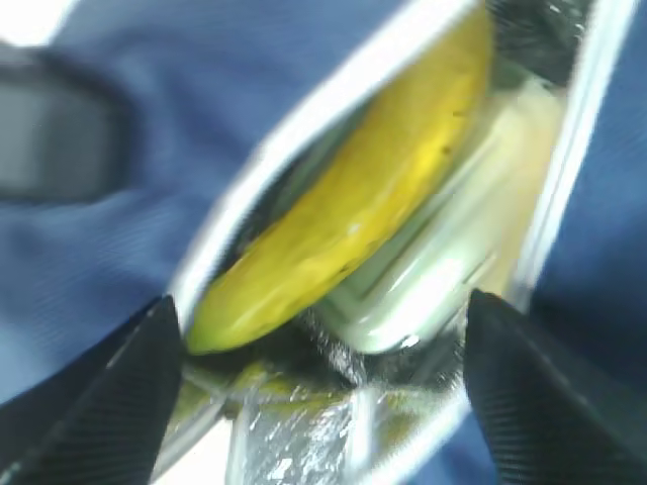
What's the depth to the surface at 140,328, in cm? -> 9.8
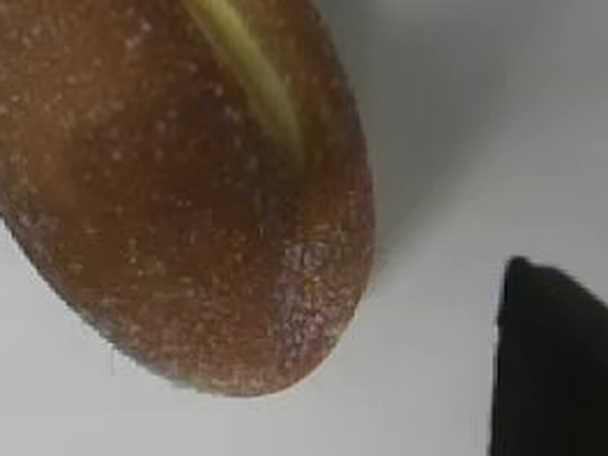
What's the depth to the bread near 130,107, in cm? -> 16.8
